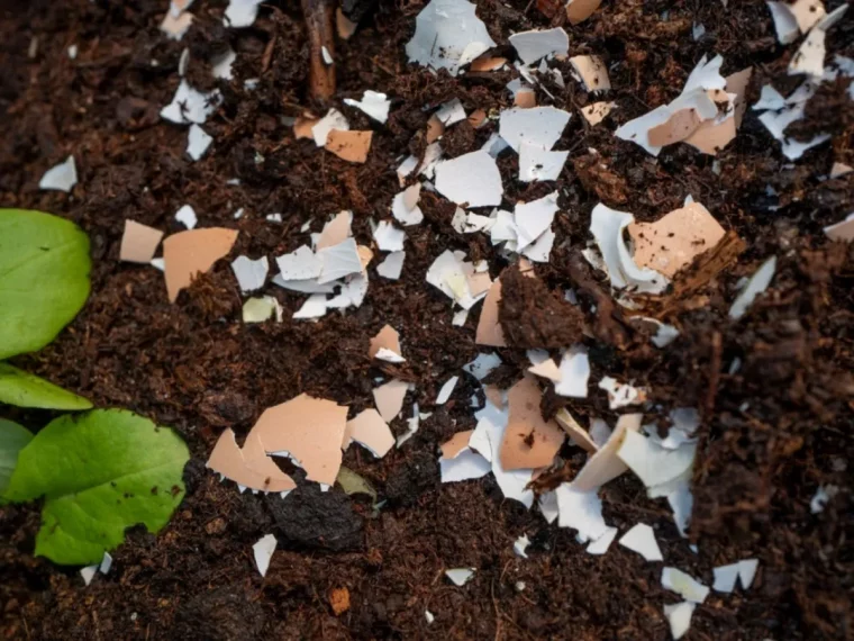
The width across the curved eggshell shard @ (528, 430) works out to 0.013 meters.
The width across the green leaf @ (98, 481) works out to 0.032 meters.
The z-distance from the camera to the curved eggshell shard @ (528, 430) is 0.241 meters.
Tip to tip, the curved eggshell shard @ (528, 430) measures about 0.021 meters.
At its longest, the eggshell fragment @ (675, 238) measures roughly 0.020 meters.
